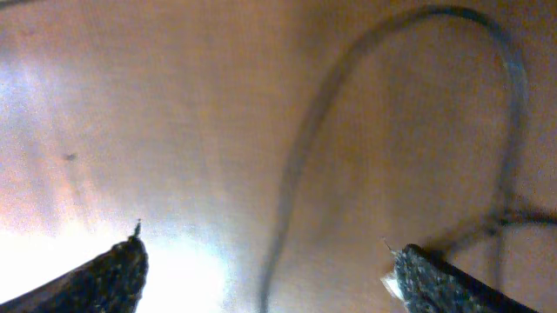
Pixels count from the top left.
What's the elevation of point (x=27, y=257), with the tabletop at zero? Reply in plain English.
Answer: Its height is 0.0 cm.
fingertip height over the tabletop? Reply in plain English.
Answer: The tips are 7.1 cm up.
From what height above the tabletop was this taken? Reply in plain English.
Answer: It's 15.4 cm up.
